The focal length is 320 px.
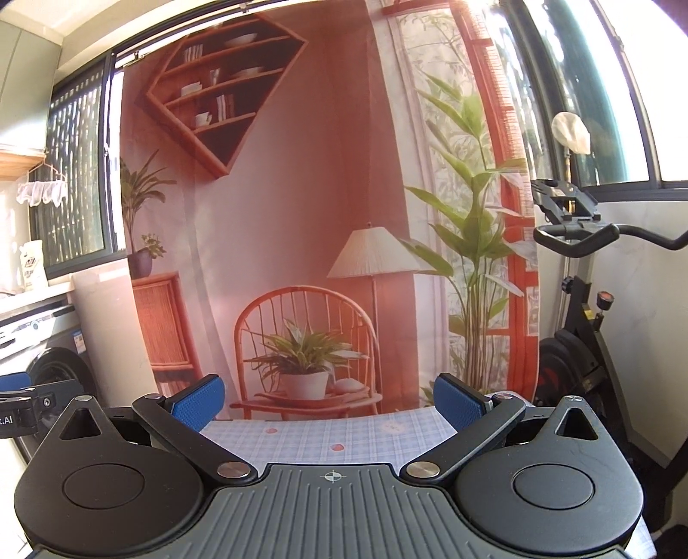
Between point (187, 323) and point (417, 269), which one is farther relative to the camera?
point (187, 323)

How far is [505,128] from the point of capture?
74.0cm

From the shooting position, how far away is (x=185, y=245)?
0.876m

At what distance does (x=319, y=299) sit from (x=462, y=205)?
47.0cm

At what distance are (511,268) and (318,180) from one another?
1.948ft

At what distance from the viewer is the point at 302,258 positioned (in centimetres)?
86.0

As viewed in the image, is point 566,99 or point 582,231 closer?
point 582,231

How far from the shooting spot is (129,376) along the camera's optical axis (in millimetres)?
1381

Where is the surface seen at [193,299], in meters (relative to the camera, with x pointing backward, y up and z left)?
(-0.907, 0.004, 0.404)

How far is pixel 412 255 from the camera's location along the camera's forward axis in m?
0.839

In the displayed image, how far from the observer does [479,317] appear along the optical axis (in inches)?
33.93

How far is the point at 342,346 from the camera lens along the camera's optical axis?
2.985ft

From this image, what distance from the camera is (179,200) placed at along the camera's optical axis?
85.1 cm

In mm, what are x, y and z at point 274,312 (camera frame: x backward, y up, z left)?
(-898, -34, 153)

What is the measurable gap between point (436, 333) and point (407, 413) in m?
0.252

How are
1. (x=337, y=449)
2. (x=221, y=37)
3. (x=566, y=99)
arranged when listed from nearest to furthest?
1. (x=337, y=449)
2. (x=221, y=37)
3. (x=566, y=99)

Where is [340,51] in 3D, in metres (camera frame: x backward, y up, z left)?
(-0.723, 0.713, -0.035)

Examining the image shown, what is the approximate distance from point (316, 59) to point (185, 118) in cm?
42.6

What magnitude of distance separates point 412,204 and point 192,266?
0.641m

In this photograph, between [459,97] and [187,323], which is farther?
[187,323]

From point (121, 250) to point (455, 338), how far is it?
5.163ft

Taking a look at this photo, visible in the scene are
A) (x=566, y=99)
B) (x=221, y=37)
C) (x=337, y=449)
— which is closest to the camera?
(x=337, y=449)

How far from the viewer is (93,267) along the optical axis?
4.230ft
